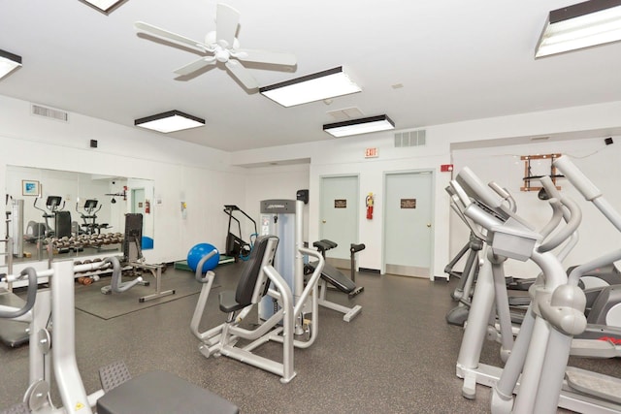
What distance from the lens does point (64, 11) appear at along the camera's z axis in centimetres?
226

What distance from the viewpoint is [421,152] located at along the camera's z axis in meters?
5.38

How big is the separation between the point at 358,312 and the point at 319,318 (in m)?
0.52

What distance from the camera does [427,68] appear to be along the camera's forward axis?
3.14m

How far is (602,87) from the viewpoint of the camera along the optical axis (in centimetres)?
357

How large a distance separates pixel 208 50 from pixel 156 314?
9.81 ft

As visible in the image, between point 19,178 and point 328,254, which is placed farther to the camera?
point 328,254

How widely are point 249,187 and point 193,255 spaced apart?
133 inches

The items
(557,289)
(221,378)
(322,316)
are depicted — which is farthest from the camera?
(322,316)

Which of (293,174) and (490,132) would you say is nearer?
(490,132)

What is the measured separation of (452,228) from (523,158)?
67.5 inches

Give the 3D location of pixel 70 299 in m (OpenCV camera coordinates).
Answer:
(-1.16, 0.45, 1.37)

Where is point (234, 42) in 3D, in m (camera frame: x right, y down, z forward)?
(-0.59, -1.28, 2.20)

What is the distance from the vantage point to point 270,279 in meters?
2.37

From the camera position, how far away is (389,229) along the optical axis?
585cm

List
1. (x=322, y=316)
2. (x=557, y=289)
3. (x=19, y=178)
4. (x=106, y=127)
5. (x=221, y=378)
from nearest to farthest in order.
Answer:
(x=557, y=289) → (x=221, y=378) → (x=322, y=316) → (x=19, y=178) → (x=106, y=127)

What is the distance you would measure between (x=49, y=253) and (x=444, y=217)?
256 inches

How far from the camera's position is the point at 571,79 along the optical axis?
337 cm

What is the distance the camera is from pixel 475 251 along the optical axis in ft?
11.4

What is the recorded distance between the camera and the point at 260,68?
309 centimetres

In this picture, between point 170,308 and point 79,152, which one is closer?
point 170,308

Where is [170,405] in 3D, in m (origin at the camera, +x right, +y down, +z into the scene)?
(-0.59, 0.83, 1.18)

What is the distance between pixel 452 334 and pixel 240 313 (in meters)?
2.19
